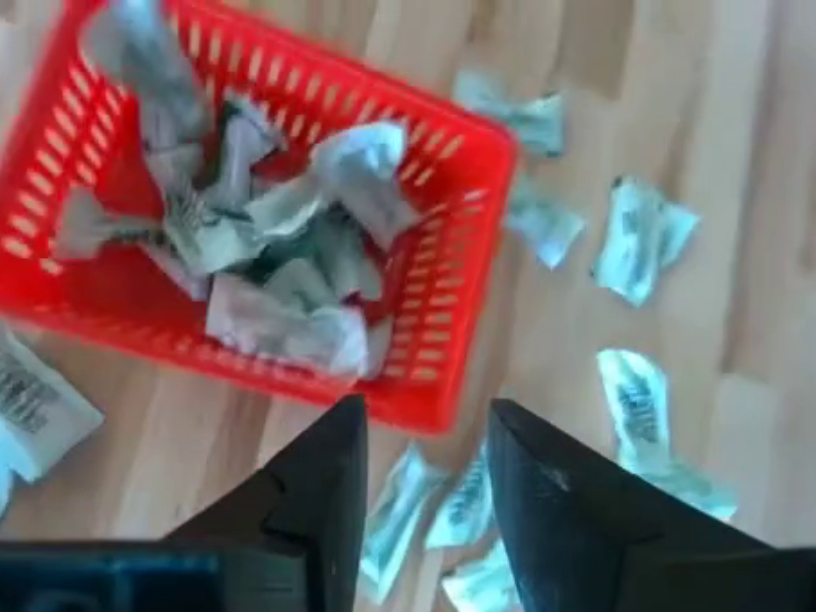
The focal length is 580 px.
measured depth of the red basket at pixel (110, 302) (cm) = 21
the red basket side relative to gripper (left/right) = left
